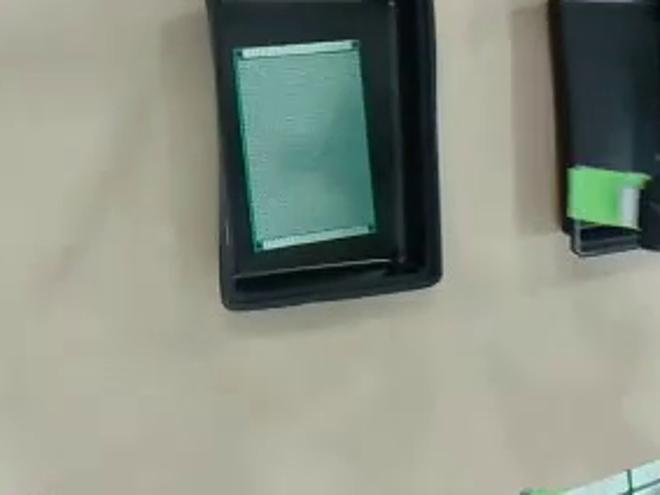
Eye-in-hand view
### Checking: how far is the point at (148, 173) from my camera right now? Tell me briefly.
Seen from the camera, the point at (148, 173) lies at a depth of 46.9 centimetres.

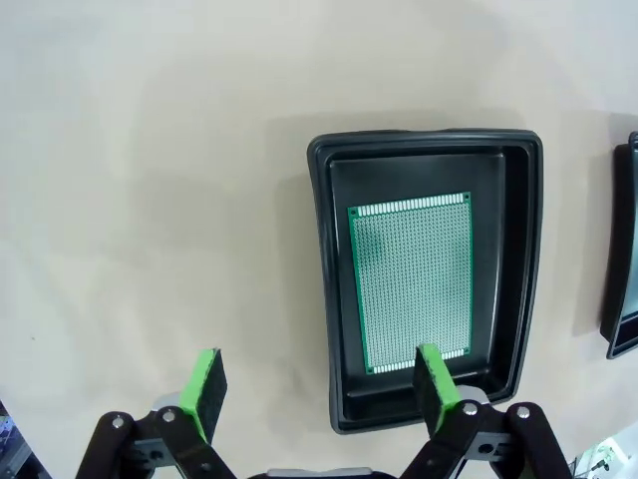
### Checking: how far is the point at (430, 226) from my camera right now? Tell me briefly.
Seen from the camera, the point at (430, 226) lies at a depth of 21.9 centimetres.

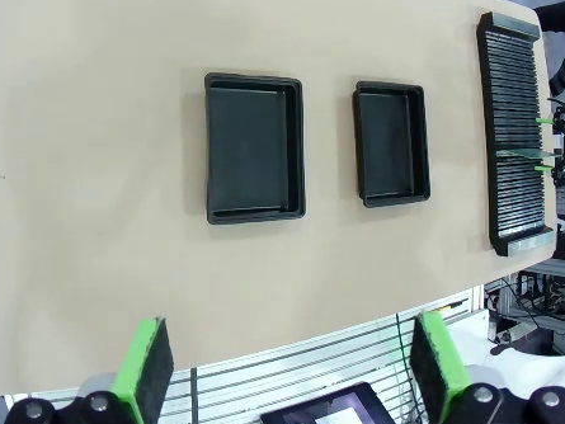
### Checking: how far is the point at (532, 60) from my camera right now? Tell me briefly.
Seen from the camera, the point at (532, 60) lies at a depth of 86.3 centimetres.

